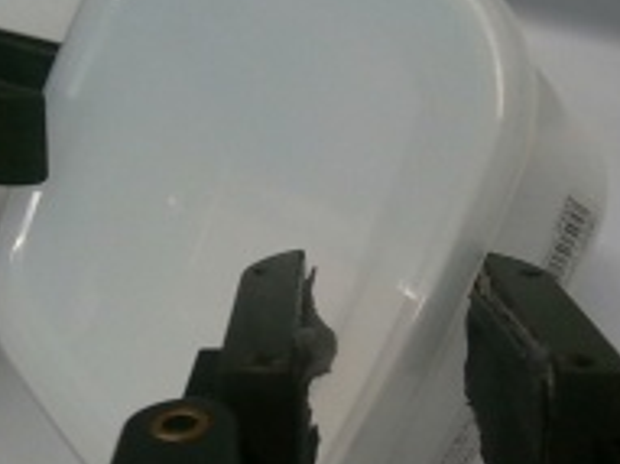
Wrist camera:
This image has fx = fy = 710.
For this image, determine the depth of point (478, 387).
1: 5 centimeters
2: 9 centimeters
2: 9 centimeters

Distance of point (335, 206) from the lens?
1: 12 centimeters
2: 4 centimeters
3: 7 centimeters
1: 12 centimeters

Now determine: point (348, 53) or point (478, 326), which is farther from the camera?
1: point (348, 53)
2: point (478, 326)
1: point (348, 53)

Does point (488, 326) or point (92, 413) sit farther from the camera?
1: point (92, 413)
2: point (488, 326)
1: point (92, 413)

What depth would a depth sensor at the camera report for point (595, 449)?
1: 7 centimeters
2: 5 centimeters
1: 7 centimeters

